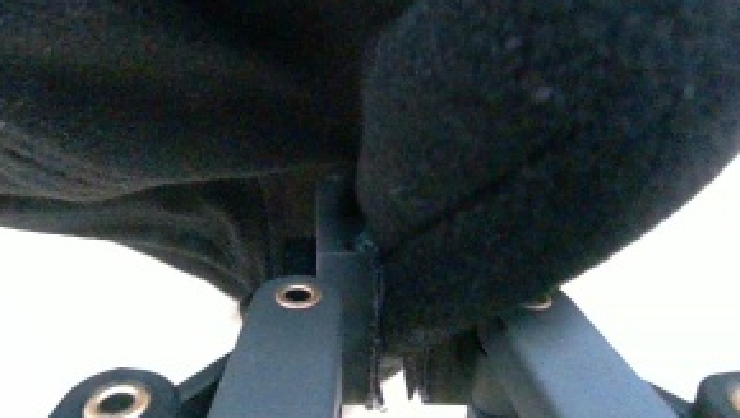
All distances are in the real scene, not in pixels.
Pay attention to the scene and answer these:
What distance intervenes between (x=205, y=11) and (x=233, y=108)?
16 mm

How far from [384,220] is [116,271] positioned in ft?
0.756

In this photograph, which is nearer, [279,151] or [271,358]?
[271,358]

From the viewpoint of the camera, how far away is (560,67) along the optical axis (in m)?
0.056

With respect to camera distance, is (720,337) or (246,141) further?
(720,337)

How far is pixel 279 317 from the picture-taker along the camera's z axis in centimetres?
6.9

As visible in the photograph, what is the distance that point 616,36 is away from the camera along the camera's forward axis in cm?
5.4

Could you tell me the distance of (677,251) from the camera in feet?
0.944

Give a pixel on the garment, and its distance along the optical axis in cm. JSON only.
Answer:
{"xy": [501, 98], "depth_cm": 6.0}

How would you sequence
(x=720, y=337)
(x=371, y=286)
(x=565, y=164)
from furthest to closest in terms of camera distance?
(x=720, y=337) → (x=371, y=286) → (x=565, y=164)

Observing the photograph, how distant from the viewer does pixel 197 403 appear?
0.063m

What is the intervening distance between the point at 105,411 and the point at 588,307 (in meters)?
0.239

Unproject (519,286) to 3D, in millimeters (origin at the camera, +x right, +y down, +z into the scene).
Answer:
(18, 10, 71)

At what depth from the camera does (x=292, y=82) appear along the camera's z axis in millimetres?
83

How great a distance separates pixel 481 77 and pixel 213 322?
0.707 ft

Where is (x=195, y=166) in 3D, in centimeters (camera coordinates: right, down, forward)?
(-2.9, -0.7, 9.0)

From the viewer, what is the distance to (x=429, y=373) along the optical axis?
89mm

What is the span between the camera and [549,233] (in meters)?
0.066
